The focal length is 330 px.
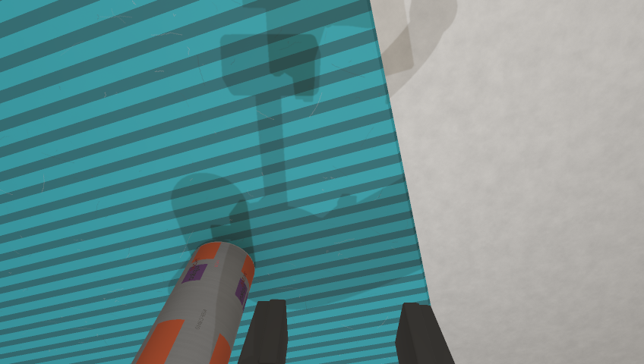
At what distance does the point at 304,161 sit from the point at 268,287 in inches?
5.03

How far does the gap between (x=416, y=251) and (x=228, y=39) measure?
0.676 feet

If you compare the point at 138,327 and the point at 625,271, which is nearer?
the point at 138,327

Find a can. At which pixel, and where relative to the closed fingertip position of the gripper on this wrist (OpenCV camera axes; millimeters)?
(202, 309), offset (-83, 27, 81)

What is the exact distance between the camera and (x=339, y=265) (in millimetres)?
275

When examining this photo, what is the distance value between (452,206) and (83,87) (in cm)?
125.7

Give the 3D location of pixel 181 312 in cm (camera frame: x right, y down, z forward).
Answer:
(-8.7, 8.0, 20.0)

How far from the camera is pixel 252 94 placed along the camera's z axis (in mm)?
209

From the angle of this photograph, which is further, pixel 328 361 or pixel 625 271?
pixel 625 271

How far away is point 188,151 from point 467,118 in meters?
1.07

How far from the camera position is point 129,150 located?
23.0 cm

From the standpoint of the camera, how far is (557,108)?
1.08 meters

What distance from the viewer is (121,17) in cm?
19.0

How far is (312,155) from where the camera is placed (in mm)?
228

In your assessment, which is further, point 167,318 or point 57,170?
point 57,170

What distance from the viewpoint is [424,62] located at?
1.02 metres

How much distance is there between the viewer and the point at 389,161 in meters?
0.23

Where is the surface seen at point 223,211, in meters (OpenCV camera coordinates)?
(-0.076, 0.023, 0.252)
